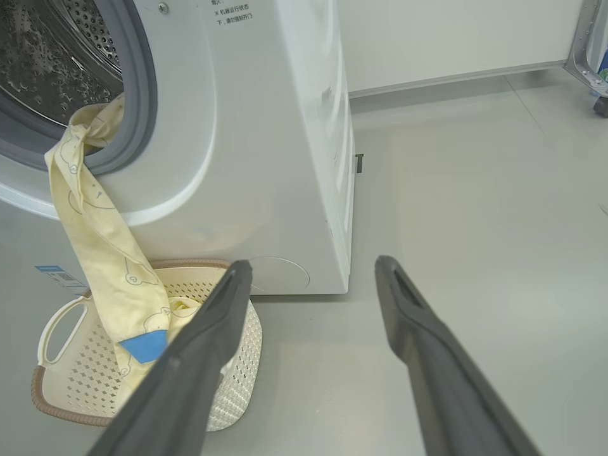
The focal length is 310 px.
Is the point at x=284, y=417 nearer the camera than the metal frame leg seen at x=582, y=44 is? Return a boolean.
true
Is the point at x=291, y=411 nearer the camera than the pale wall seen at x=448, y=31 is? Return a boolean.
true
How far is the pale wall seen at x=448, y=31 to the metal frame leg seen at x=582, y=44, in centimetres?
34.9 centimetres
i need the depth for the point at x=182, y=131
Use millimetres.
363 millimetres
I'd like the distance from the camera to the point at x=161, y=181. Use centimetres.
42.2 centimetres
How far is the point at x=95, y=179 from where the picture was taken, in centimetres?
42.6 centimetres
